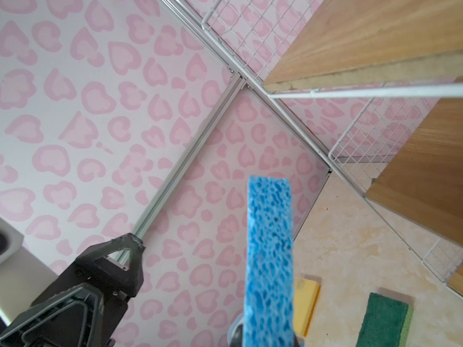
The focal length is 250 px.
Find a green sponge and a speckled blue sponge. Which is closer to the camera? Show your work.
Green sponge: pixel (388, 316), depth ≈ 43.0 cm
Speckled blue sponge: pixel (268, 333), depth ≈ 6.7 cm
Depths: 6.7 < 43.0
Closer to the camera: speckled blue sponge
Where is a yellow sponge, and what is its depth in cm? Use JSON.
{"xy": [305, 287], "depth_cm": 60.9}
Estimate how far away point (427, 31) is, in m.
0.079
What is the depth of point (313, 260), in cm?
66.7
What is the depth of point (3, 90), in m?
0.536
